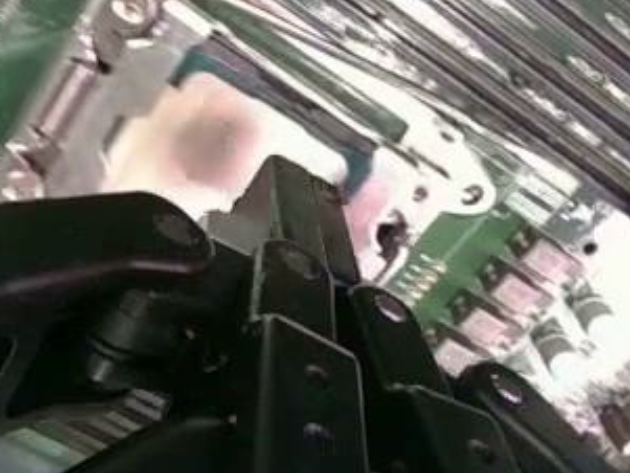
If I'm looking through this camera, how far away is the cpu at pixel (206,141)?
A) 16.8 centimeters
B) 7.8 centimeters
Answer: A
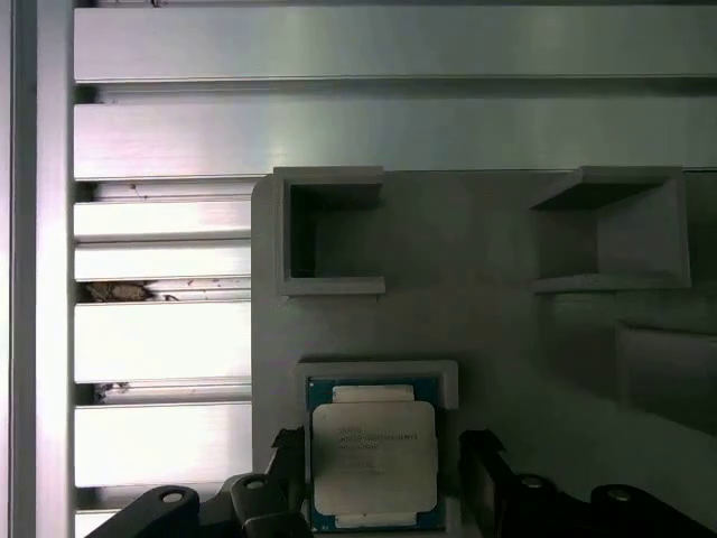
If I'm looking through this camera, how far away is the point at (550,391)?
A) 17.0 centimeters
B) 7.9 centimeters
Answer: A
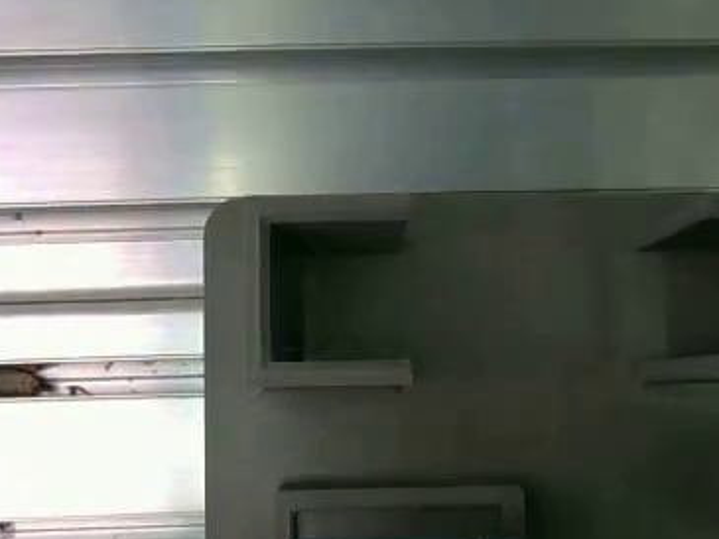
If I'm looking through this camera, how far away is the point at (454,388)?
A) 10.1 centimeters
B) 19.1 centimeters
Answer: B
